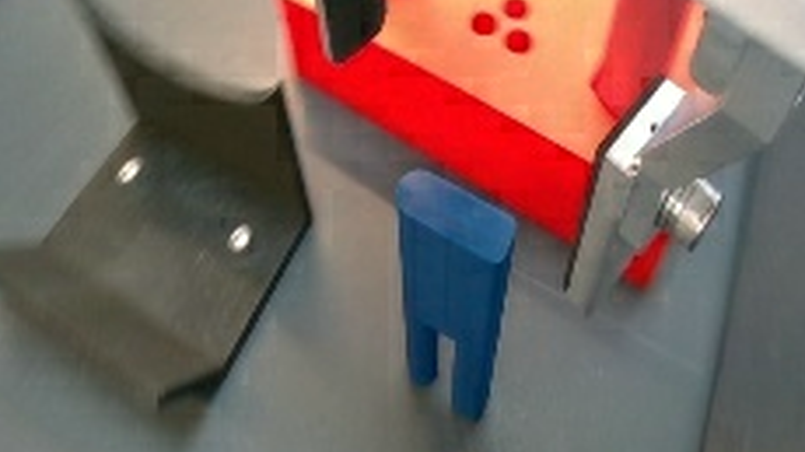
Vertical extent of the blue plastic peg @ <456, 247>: 10.0 cm
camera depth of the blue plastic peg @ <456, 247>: 17.0 cm
